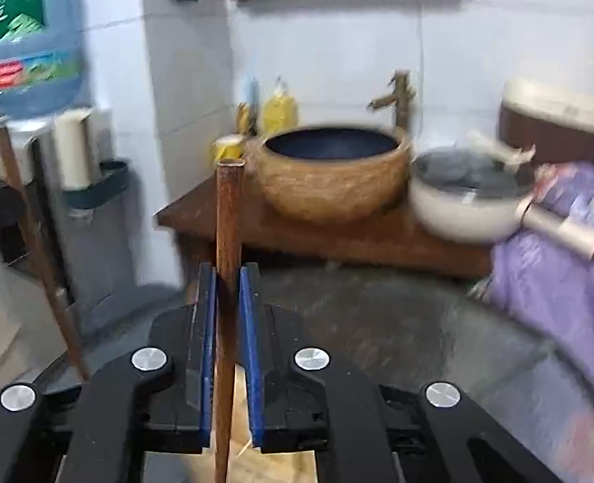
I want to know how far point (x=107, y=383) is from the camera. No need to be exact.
Looks like 3 inches.
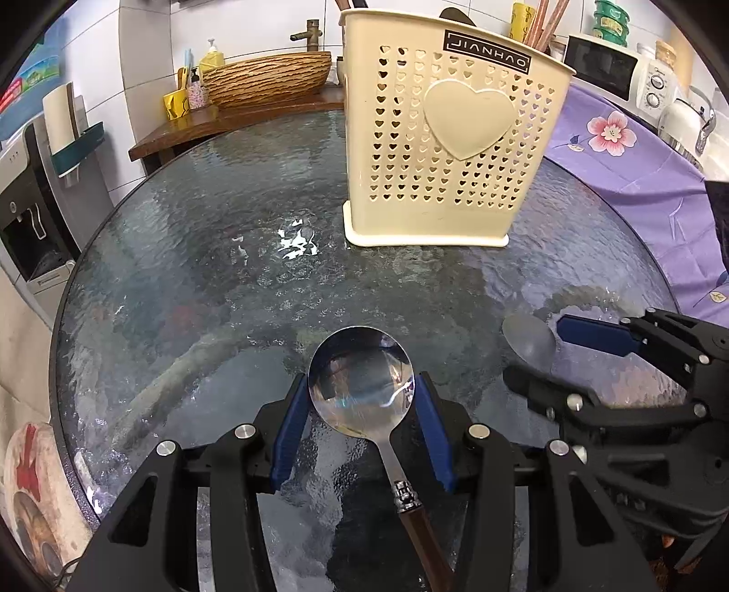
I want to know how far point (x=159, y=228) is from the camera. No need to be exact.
Looks like 8 inches.
